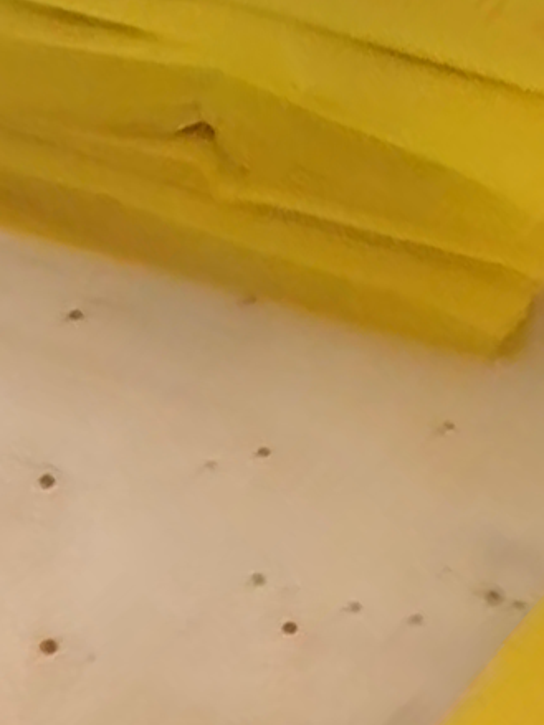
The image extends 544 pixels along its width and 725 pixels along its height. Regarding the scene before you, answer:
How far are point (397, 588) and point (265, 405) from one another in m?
0.131

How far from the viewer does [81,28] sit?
53.2 centimetres

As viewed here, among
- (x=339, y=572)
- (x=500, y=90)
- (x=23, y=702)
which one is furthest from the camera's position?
(x=500, y=90)

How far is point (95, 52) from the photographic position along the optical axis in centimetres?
53.8

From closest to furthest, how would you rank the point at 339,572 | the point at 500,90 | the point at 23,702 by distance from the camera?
the point at 23,702, the point at 339,572, the point at 500,90

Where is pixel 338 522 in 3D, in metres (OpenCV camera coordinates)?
(0.032, 0.079, 0.531)

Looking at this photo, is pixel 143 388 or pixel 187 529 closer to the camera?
pixel 187 529

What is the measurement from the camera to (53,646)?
1.523ft

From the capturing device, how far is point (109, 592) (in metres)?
0.488

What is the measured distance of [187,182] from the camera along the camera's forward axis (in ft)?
1.940

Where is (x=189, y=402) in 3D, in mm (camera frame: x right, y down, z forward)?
(-45, 22, 583)

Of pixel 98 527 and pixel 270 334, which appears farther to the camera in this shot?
pixel 270 334

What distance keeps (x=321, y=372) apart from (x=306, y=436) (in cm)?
5.1

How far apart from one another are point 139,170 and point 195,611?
0.814ft

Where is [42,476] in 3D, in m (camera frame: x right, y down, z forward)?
(-0.115, 0.057, 0.531)

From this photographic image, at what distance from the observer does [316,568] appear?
0.509 metres

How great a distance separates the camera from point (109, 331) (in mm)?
616

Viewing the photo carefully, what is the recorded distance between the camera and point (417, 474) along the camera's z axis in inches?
21.97

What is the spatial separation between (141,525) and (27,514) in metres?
0.055

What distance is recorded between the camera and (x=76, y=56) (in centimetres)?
54.4

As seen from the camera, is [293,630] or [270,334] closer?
[293,630]

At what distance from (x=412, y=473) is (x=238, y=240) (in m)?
0.166

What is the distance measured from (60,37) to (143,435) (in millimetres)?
208
